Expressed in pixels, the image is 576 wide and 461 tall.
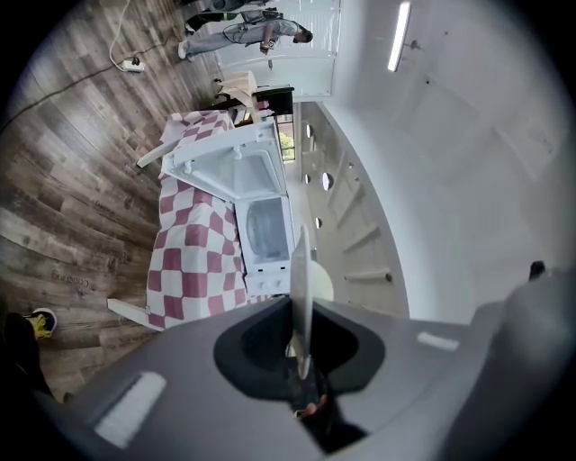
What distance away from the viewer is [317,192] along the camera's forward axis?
6.030 metres

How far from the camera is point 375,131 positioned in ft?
6.857

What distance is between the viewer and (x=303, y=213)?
236.75 inches

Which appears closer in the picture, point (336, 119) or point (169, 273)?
point (169, 273)

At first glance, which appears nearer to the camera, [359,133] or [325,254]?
[359,133]

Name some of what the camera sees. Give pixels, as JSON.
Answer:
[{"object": "plate", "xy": [302, 271]}]

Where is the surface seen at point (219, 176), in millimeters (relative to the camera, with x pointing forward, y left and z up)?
(331, 192, 145)

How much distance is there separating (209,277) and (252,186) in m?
0.327

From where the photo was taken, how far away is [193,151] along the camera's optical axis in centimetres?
20.6

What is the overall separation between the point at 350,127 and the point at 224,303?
3.167 m

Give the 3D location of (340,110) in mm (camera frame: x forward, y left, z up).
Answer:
(2392, -1158, 2742)

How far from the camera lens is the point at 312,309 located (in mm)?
87

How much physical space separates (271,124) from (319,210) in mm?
6024

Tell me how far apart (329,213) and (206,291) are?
20.383 ft

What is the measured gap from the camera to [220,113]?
548 millimetres

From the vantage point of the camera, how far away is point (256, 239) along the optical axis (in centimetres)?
63.7

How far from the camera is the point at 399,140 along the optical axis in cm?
197.2

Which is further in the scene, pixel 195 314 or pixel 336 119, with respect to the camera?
pixel 336 119
